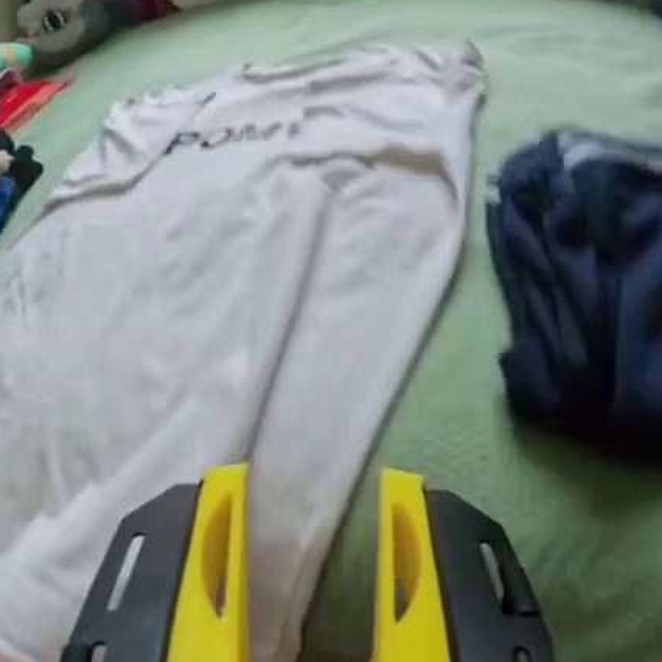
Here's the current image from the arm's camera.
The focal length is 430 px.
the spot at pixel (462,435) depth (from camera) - 211 mm.
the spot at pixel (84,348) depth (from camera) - 320 mm.
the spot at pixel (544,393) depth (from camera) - 194 mm.
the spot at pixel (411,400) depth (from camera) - 229 mm.
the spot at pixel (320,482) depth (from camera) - 208 mm.
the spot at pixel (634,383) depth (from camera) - 181 mm.
